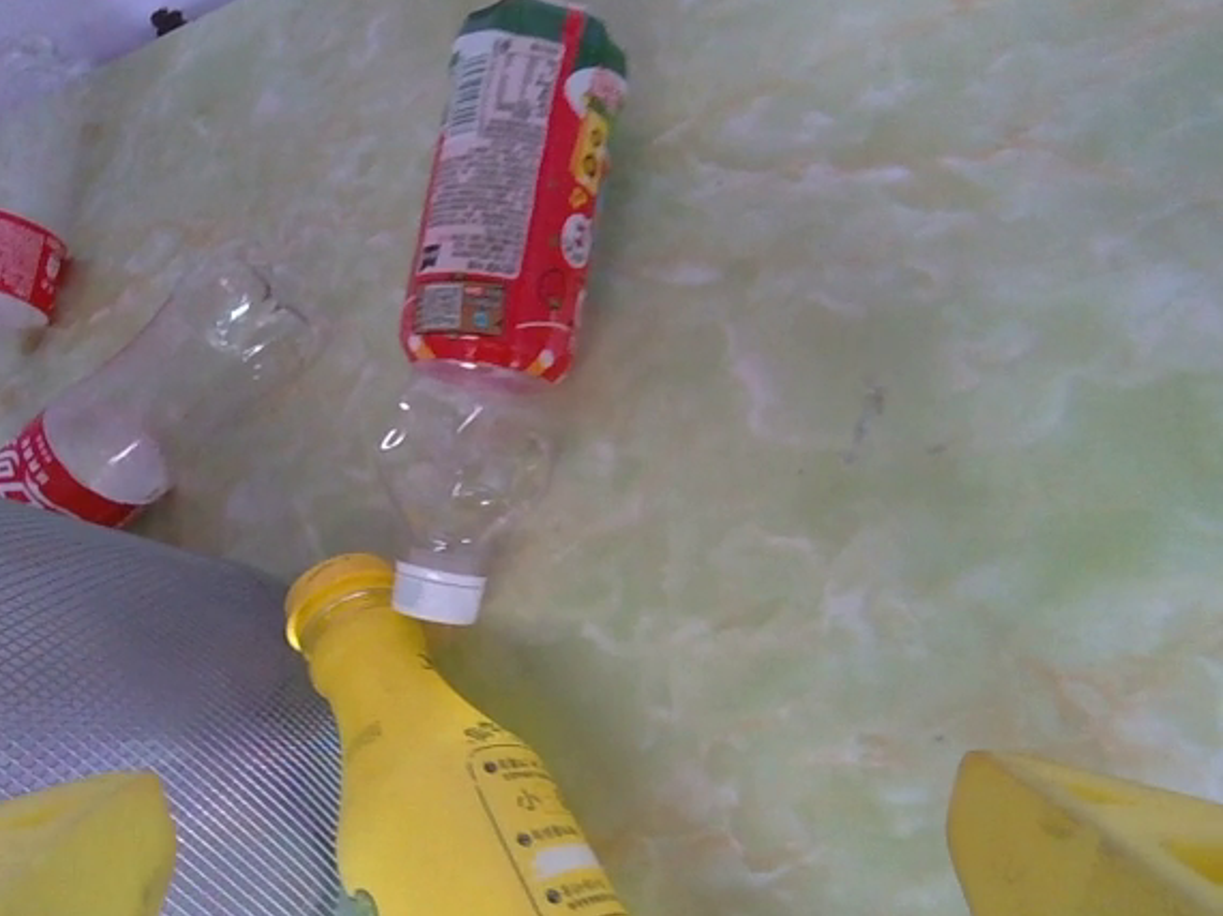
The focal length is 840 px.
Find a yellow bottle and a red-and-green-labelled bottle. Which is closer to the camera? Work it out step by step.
Yellow bottle: pixel (462, 820), depth ≈ 22.0 cm
Red-and-green-labelled bottle: pixel (505, 217), depth ≈ 26.8 cm
Comparison: 22.0 < 26.8
Closer: yellow bottle
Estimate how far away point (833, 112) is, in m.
0.29
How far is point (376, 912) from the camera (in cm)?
21.8
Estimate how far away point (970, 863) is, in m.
0.09
